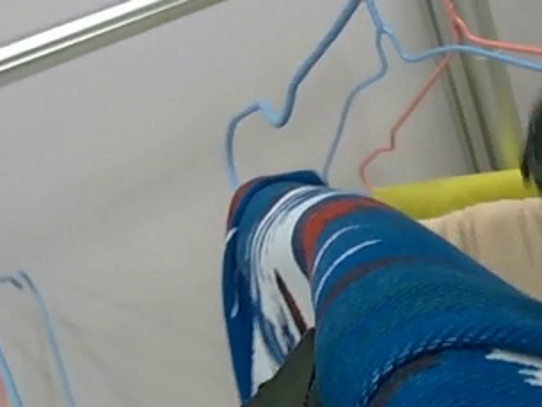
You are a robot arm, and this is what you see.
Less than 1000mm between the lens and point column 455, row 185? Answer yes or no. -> yes
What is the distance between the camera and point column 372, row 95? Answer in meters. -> 0.735m
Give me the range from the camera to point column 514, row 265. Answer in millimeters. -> 457mm
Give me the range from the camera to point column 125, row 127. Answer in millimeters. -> 629mm
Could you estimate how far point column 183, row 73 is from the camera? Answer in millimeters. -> 646mm
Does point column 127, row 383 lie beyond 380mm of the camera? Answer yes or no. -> yes
